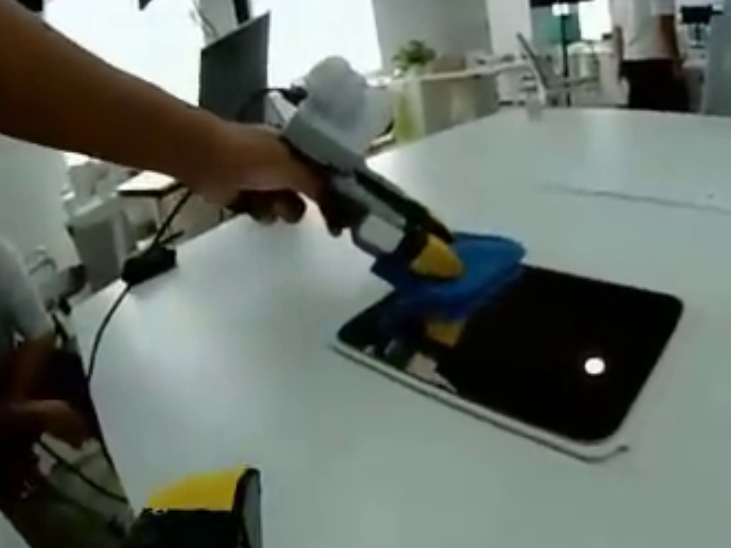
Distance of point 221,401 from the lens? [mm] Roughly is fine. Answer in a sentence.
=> I'd estimate 335 mm.
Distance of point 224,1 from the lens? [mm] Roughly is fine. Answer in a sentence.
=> I'd estimate 3886 mm.
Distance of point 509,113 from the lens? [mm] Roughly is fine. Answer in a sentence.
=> I'd estimate 1179 mm.
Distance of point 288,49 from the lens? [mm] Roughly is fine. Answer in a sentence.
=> I'd estimate 4502 mm.
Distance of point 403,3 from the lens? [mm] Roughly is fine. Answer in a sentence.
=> I'd estimate 5060 mm.
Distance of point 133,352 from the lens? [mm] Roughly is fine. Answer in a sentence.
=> I'd estimate 448 mm.
